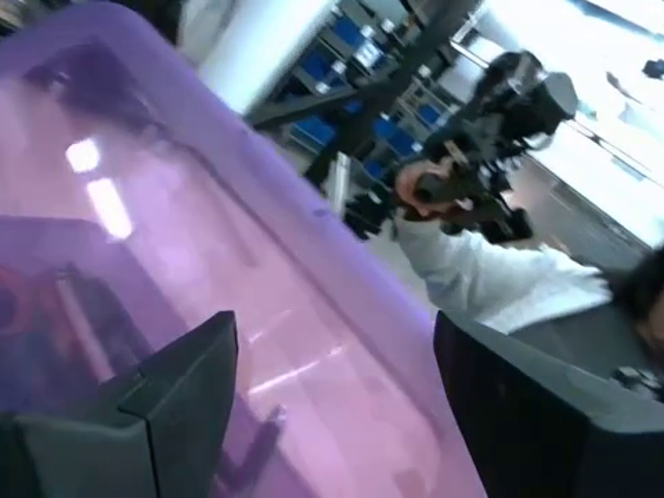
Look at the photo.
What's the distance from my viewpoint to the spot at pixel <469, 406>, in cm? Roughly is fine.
About 9 centimetres
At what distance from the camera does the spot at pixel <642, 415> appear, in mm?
About 61 millimetres
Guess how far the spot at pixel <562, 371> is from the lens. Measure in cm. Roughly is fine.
About 8 centimetres
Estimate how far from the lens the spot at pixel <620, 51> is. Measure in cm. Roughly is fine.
About 378 centimetres
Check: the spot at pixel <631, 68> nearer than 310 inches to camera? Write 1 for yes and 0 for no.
1
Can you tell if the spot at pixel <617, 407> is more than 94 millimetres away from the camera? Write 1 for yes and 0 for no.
0
